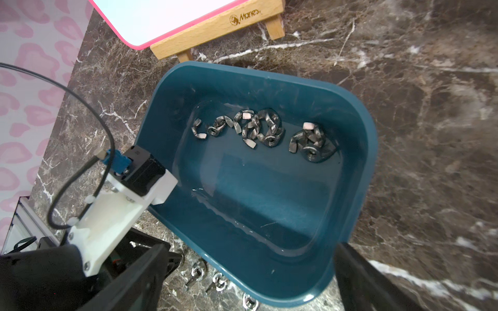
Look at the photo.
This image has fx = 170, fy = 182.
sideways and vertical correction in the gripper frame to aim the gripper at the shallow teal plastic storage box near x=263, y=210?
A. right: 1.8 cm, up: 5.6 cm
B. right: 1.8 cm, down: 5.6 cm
B
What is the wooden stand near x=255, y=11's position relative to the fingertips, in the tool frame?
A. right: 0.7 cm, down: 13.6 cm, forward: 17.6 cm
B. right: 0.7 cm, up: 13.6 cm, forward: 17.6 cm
B
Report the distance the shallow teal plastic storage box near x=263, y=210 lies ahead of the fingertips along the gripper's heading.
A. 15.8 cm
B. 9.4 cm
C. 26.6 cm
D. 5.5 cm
B
